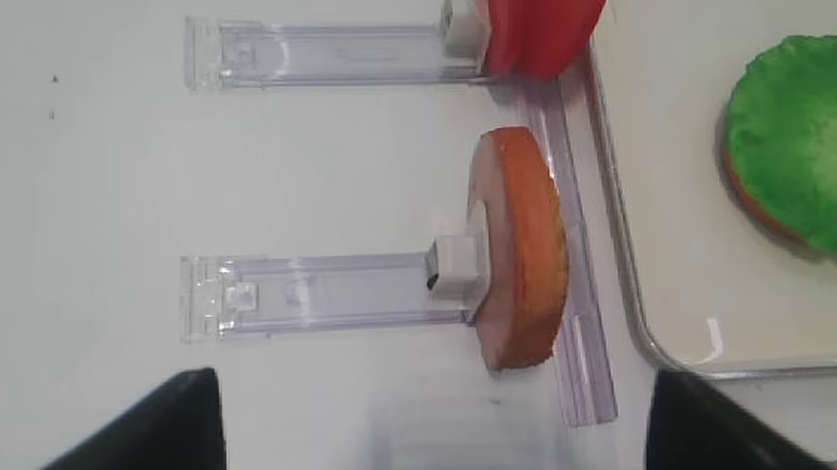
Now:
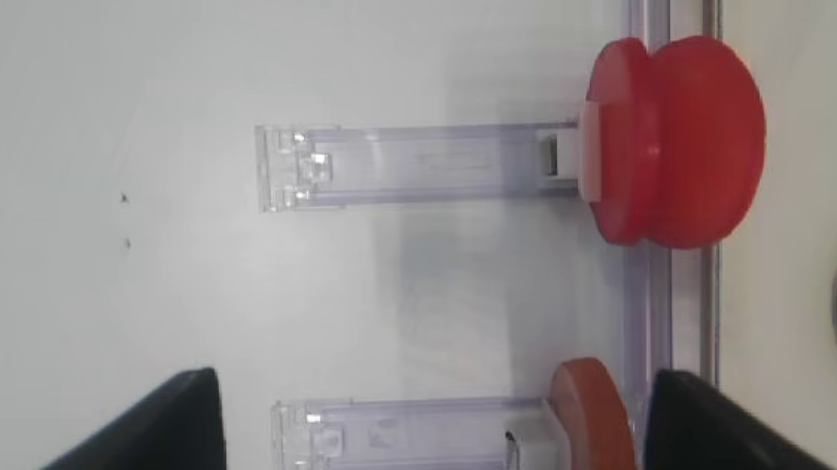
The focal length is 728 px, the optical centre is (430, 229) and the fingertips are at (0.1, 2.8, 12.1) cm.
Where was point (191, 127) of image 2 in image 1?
[125, 19]
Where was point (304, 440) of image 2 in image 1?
[215, 295]
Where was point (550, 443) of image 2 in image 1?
[468, 235]
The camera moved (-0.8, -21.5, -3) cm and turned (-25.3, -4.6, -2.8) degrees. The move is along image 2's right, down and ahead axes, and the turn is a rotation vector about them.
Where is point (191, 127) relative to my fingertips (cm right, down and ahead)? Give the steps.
Same point in image 1: (125, 19)
Lens distortion: small
Corrected for the turn = (125, 19) rotated by (25.3, 4.6, 2.8) degrees = (140, -415)
Disparity in y = -415 − 127 = -542 px
Pixels from centre = -415 − 229 = -644 px
Depth = (focal length × move down − pixels from centre × move ahead) ÷ disparity = (728 × (-21.5) − (-644) × (-3)) ÷ (-542) = (-15652 − 1932) ÷ (-542) = -17584 ÷ (-542) = 32.4 cm
Right of the camera = (x − centre x) × depth ÷ focal length = (191 − 430) × 32.4 ÷ 728 = -10.6 cm
Down from the camera = (y − centre y) × depth ÷ focal length = (127 − 229) × 32.4 ÷ 728 = -4.5 cm
Offset = (right, down, depth) − fingertips = (-10.6, -4.5, 32.4) − (0.1, 2.8, 12.1) = (-10.7, -7.3, 20.3) cm
Is that point where the fingertips would close? no
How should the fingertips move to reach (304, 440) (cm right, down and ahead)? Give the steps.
Same point in image 1: (215, 295)
Lens distortion: small
Corrected for the turn = (215, 295) rotated by (25.3, 4.6, 2.8) degrees = (272, -46)
Disparity in y = -46 − 440 = -486 px
Pixels from centre = -46 − 229 = -275 px
Depth = (focal length × move down − pixels from centre × move ahead) ÷ disparity = (728 × (-21.5) − (-275) × (-3)) ÷ (-486) = (-15652 − 825) ÷ (-486) = -16477 ÷ (-486) = 33.9 cm
Right of the camera = (x − centre x) × depth ÷ focal length = (304 − 430) × 33.9 ÷ 728 = -5.9 cm
Down from the camera = (y − centre y) × depth ÷ focal length = (440 − 229) × 33.9 ÷ 728 = 9.8 cm
Offset = (right, down, depth) − fingertips = (-5.9, 9.8, 33.9) − (0.1, 2.8, 12.1) = (-6.0, 7.0, 21.8) cm
Is that point where the fingertips would close? no
